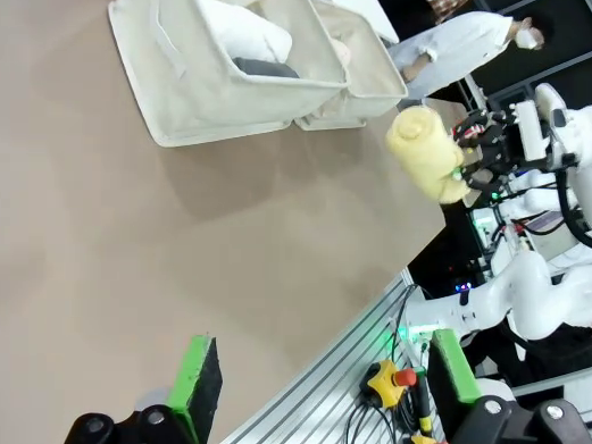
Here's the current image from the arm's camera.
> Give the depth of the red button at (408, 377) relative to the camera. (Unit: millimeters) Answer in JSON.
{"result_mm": 796}
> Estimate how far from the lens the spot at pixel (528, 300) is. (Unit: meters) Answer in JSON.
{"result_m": 0.811}
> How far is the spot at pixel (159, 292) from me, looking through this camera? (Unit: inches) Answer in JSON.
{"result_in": 15.2}
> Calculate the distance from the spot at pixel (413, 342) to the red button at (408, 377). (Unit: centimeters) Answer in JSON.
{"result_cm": 21.3}
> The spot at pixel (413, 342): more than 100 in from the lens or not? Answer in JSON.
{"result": false}
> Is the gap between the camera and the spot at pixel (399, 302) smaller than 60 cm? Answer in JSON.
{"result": false}
